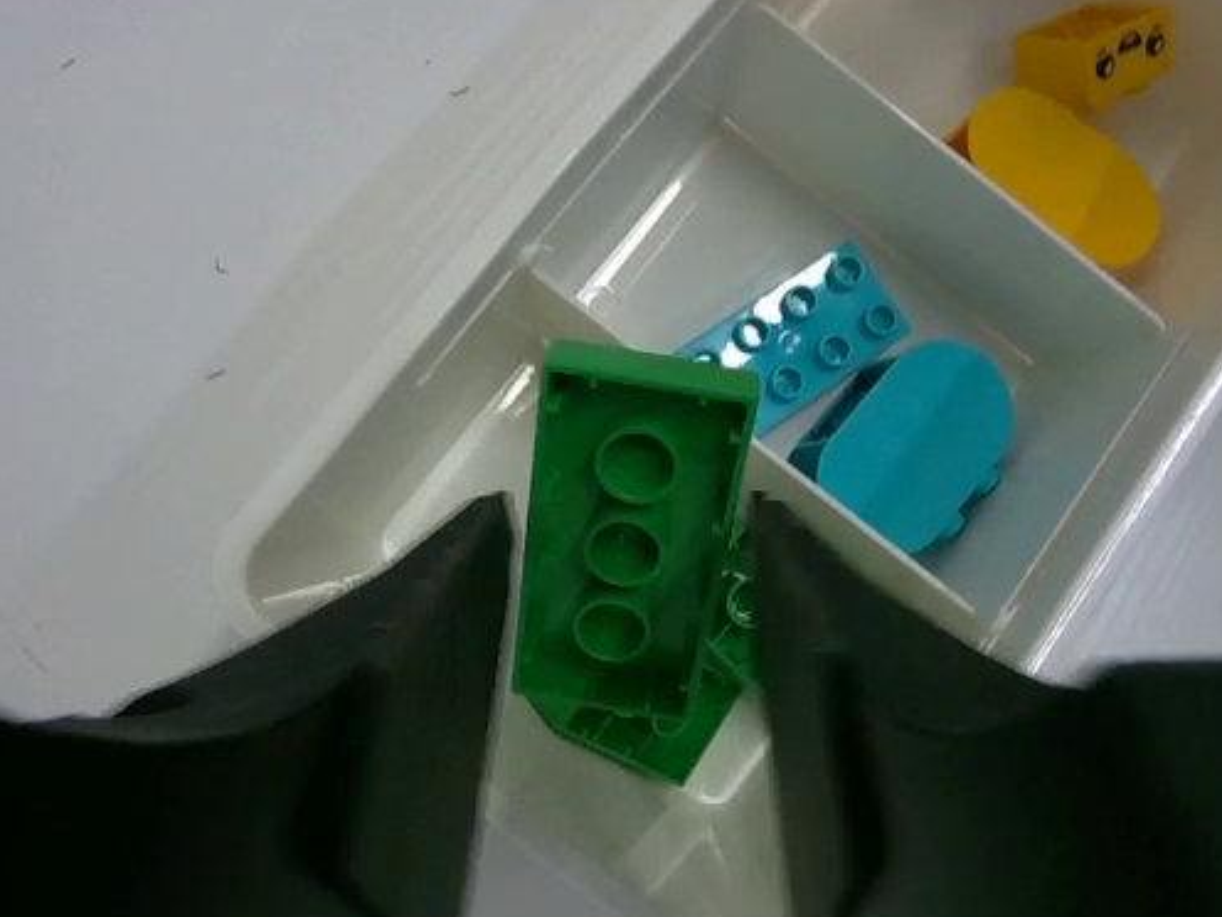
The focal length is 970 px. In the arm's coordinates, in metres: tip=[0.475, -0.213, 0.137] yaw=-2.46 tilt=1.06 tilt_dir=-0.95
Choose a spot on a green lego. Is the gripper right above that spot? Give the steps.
Green lego: pixel (644, 432)
Going straight down, the gripper lands at: (627, 524)
Offset right in the picture ≈ 0.001 m
Offset up in the picture ≈ 0.013 m
Picture right, in the arm's axes = (cos(yaw), sin(yaw)) = (cos(-2.46), sin(-2.46)) = (-0.777, -0.630)
Picture up, in the arm's axes = (-sin(yaw), cos(yaw)) = (0.630, -0.777)
Move = offset right × picture right + offset up × picture up = 0.001 × (-0.777, -0.630) + 0.013 × (0.630, -0.777) = (0.007, -0.011) m
Target = tip + move = (0.475, -0.213) + (0.007, -0.011) = (0.482, -0.224) m
Length of the move = √(0.007² + (-0.011)²) = 0.013 m
Lined up (within 0.02 m)? 0.013 < 0.02, so yes
